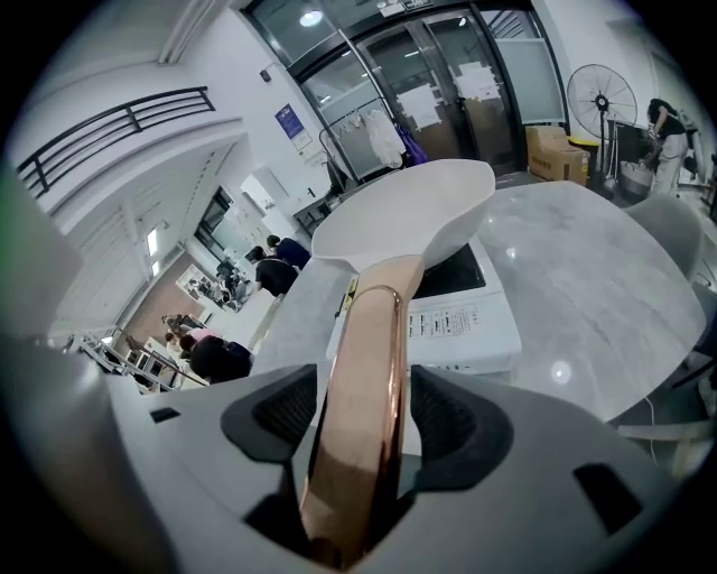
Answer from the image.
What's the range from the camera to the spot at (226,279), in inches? 159.7in.
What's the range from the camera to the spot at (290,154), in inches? 82.2in.
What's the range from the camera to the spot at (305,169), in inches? 88.5in.
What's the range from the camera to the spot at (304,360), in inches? 14.6in.
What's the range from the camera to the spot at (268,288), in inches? 90.1in.
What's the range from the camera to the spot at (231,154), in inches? 84.4in.
